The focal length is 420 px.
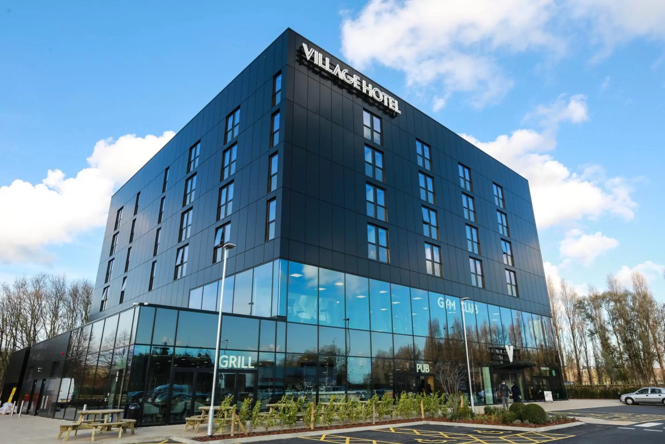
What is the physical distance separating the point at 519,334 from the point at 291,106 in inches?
1209

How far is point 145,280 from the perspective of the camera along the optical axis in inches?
1483

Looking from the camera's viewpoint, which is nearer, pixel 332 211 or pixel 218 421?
pixel 218 421

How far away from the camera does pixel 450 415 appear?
2297 centimetres

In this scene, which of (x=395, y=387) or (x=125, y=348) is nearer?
(x=125, y=348)

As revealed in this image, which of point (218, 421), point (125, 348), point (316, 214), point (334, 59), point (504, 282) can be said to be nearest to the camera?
point (218, 421)

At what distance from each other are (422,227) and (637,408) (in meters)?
21.0

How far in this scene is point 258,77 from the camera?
3064 centimetres

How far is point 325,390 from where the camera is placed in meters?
24.0

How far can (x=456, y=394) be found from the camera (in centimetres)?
2788

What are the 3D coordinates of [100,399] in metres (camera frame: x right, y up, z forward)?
(-11.52, -8.83, 20.69)

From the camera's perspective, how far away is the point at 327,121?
96.8 feet

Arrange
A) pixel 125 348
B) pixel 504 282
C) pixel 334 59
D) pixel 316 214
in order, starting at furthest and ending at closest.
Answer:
pixel 504 282 > pixel 334 59 > pixel 316 214 > pixel 125 348

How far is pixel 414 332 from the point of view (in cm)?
3036

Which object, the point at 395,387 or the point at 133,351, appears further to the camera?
the point at 395,387

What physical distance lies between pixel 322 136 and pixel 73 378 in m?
21.2

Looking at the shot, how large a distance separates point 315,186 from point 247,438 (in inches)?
604

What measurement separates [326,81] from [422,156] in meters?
11.5

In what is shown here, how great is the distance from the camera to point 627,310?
176 feet

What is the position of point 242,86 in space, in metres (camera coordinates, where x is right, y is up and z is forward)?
(-6.98, 10.52, 32.28)

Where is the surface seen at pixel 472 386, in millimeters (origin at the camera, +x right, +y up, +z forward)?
(11057, -12925, 32812)

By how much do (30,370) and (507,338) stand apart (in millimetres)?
40780

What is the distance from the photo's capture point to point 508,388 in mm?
36312
